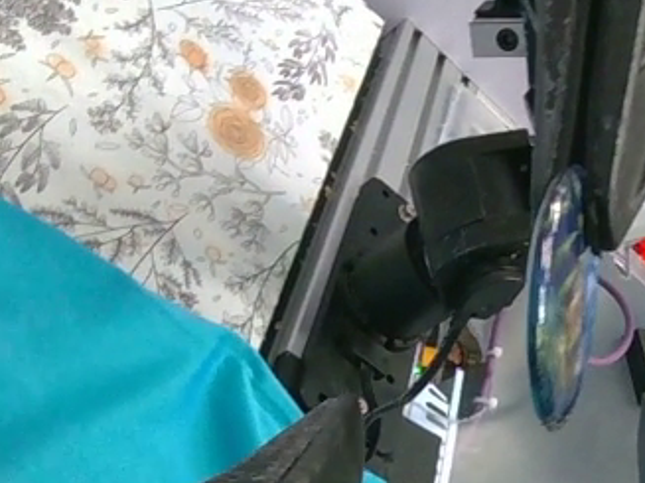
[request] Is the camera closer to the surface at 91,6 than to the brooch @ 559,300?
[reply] No
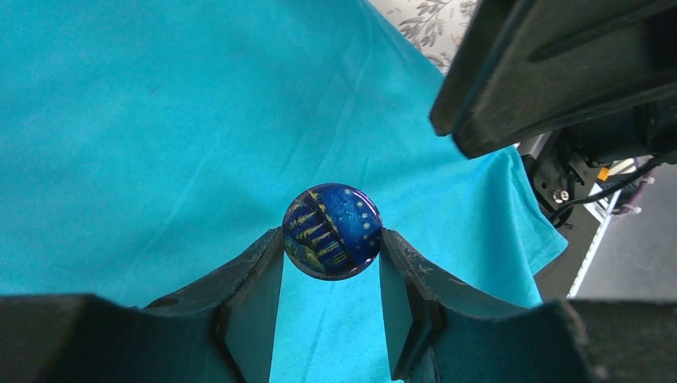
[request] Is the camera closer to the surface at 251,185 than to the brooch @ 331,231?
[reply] No
